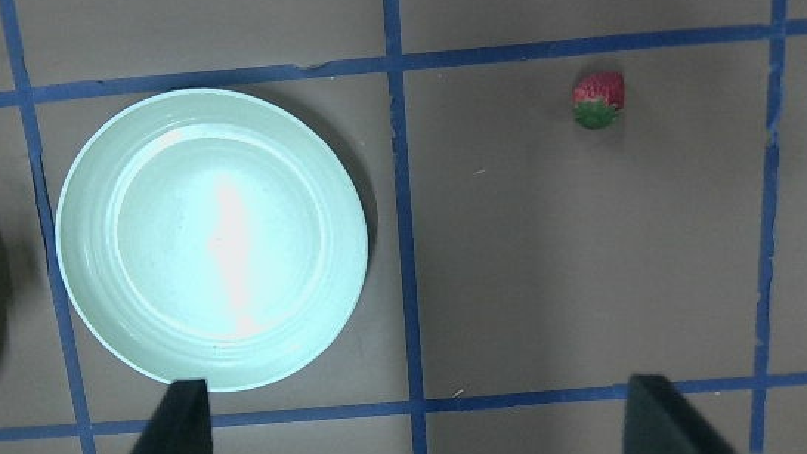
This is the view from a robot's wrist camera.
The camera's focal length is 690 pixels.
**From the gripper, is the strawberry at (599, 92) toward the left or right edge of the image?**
right

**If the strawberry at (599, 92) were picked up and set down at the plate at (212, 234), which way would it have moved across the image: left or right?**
left

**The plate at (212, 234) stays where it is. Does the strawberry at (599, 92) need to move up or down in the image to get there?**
down

